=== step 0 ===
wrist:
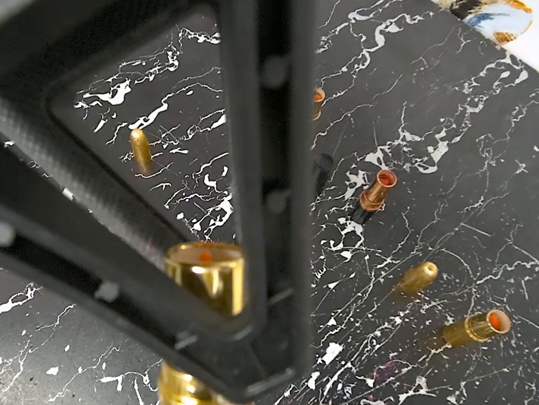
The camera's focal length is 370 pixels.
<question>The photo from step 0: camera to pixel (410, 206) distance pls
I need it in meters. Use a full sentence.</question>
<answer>Pixel (410, 206) is at a depth of 0.404 meters.</answer>
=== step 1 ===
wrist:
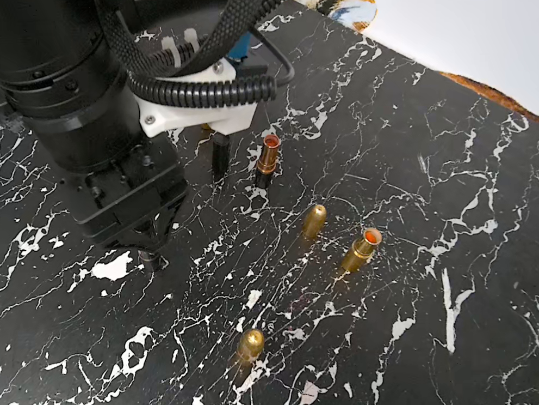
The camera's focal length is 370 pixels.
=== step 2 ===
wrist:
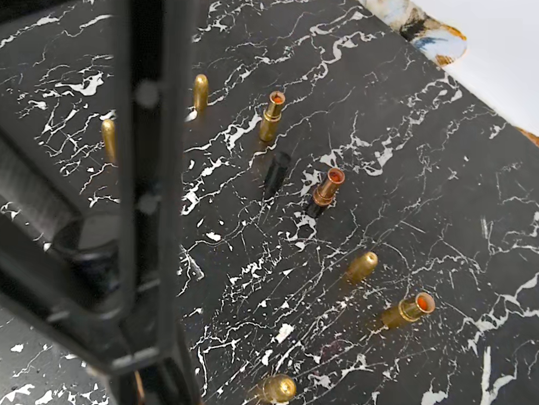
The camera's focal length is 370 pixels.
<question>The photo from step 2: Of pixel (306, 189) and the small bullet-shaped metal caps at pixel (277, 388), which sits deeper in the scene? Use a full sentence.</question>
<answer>Of pixel (306, 189) and the small bullet-shaped metal caps at pixel (277, 388), the camera is farther from pixel (306, 189).</answer>
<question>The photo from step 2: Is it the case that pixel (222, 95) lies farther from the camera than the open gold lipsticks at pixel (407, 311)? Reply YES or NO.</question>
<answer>YES</answer>
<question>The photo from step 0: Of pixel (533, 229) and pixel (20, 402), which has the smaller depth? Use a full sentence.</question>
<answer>Looking at pixel (533, 229) and pixel (20, 402), what sits nearer the lens is pixel (20, 402).</answer>
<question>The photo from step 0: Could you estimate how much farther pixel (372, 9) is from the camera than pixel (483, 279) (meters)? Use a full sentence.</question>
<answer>Depth-wise, pixel (372, 9) exceeds pixel (483, 279) by 0.161 meters.</answer>
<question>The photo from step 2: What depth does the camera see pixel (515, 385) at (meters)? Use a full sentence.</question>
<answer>Pixel (515, 385) is at a depth of 0.379 meters.</answer>
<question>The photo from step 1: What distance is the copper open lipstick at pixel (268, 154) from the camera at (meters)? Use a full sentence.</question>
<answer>From the lens, the copper open lipstick at pixel (268, 154) is about 0.382 meters away.</answer>
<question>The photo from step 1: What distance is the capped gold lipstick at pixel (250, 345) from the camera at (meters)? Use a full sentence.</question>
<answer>The camera is separated from the capped gold lipstick at pixel (250, 345) by 0.271 meters.</answer>
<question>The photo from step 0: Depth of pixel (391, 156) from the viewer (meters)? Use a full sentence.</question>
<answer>From the lens, pixel (391, 156) is about 0.429 meters away.</answer>
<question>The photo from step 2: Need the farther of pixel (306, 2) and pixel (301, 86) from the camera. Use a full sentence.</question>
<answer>Of the two, pixel (306, 2) and pixel (301, 86), the farther is pixel (306, 2).</answer>
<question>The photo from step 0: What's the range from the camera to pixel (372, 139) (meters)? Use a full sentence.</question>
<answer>Pixel (372, 139) sits 0.437 meters from the camera.</answer>
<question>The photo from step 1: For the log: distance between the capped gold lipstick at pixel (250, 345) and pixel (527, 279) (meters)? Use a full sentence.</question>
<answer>Between the capped gold lipstick at pixel (250, 345) and pixel (527, 279), the distance is 0.314 meters.</answer>
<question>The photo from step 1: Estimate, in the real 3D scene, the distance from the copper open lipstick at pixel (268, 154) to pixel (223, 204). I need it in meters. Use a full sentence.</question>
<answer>The copper open lipstick at pixel (268, 154) and pixel (223, 204) sit about 0.074 meters from each other.</answer>
